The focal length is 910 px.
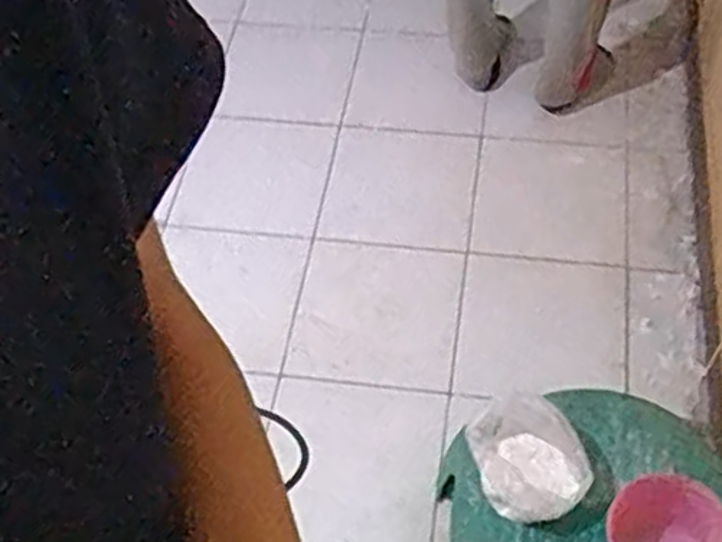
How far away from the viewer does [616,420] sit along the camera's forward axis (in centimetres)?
121.5

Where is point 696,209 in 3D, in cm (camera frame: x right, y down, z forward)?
(62.7, -11.5, 166.4)

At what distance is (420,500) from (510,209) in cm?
64.0

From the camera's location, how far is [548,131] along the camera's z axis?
1889 mm

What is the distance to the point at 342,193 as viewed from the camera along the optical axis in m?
1.866

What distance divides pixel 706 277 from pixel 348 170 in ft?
2.453

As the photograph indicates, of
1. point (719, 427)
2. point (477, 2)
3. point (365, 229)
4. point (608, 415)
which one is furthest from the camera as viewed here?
point (477, 2)

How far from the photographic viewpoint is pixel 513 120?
6.320 ft

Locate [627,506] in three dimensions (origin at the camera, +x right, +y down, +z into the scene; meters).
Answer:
(0.329, 0.291, 1.102)

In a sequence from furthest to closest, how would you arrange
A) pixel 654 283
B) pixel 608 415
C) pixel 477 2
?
pixel 477 2
pixel 654 283
pixel 608 415

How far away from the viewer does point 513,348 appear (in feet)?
5.233

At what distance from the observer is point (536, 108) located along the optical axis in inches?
75.52

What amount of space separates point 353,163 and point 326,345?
1.493 feet

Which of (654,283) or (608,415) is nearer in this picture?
(608,415)

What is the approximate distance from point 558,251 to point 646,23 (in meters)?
0.521

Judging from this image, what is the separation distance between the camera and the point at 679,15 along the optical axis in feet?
5.783

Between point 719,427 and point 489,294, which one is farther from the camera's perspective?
point 489,294

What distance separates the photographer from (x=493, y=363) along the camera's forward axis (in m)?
1.581

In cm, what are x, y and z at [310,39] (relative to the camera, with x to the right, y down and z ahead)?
(-11.4, -52.7, 207.3)

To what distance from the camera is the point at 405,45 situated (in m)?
2.034

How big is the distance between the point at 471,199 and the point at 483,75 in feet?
1.074

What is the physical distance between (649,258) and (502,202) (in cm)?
32.2
